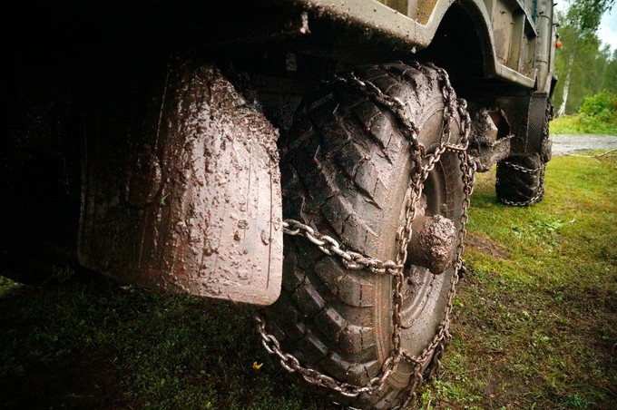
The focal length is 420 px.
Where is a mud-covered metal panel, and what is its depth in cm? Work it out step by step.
Location: (181, 184)
Opposite edges: (128, 64), (231, 298)
Size in pixels = √((231 - 128)² + (298 - 64)²) = 256 px
Actual size ≈ 66.1 cm
Depth = focal length · actual size / size in pixels = 420 · 66.1 / 256 = 108.4 cm
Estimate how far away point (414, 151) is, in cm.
137.2
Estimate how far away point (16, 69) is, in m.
1.185
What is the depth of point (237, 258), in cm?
109.9
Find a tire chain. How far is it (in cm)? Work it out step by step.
Location: (402, 253)
Opposite edges: (356, 395), (440, 68)
Size in pixels = √((440 - 356)² + (395 - 68)²) = 338 px
Actual size ≈ 108.5 cm
Depth = focal length · actual size / size in pixels = 420 · 108.5 / 338 = 134.8 cm
